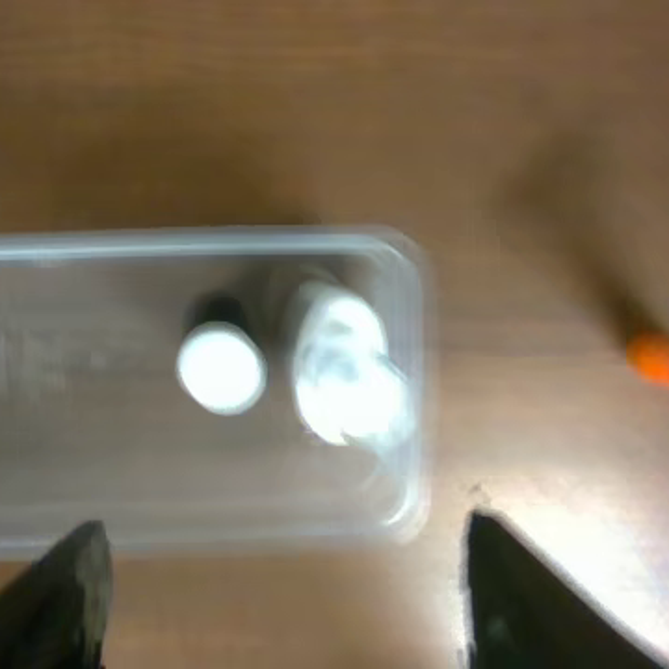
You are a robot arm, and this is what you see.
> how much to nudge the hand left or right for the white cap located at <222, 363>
Left by 1.7 cm
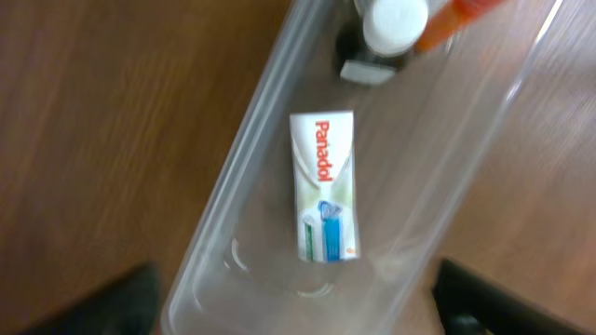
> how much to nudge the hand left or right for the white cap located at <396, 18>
Right by 5.0 cm
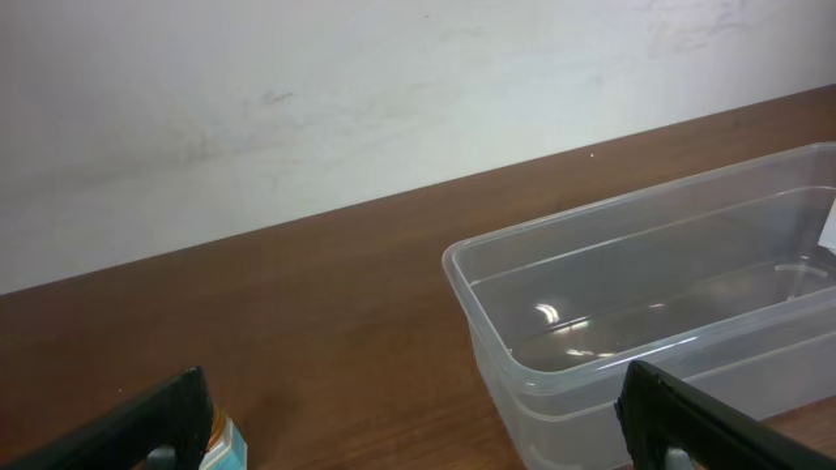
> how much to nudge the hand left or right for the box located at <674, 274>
Right by 20.9 cm
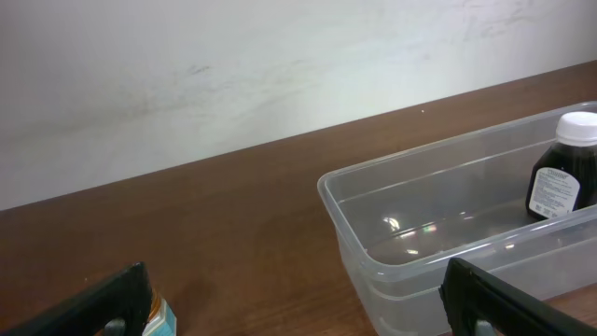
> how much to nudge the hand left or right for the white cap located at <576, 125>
Right by 23.9 cm
